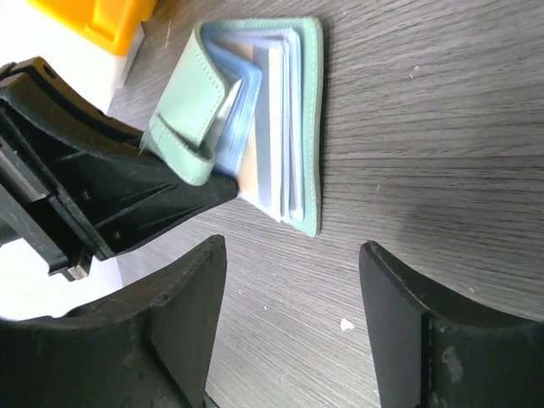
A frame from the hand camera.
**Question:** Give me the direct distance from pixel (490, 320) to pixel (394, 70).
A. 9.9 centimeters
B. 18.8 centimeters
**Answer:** A.

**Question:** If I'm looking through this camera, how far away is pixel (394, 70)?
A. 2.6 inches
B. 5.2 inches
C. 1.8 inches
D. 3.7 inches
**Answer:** B.

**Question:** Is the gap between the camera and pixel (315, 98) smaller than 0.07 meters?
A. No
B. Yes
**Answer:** A.

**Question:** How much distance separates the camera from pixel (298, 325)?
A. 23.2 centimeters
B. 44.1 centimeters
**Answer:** A.

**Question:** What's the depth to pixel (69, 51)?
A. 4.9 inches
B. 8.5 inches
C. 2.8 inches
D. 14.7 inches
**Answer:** D.

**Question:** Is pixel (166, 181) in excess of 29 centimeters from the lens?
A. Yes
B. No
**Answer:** B.

